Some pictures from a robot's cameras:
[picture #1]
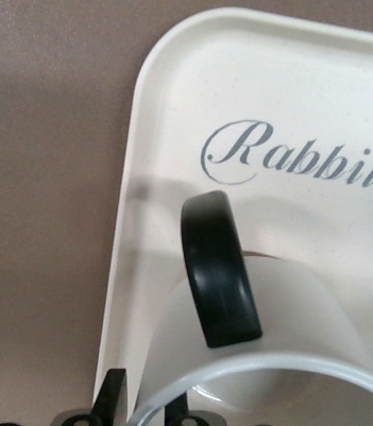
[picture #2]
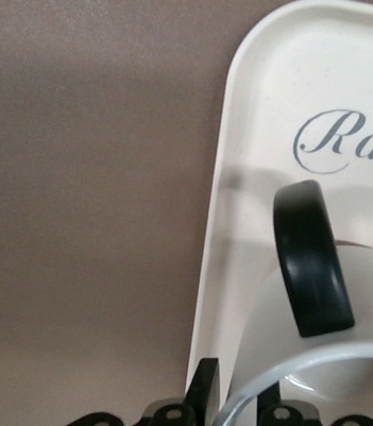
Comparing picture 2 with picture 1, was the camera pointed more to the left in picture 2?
yes
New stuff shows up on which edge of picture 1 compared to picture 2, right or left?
right
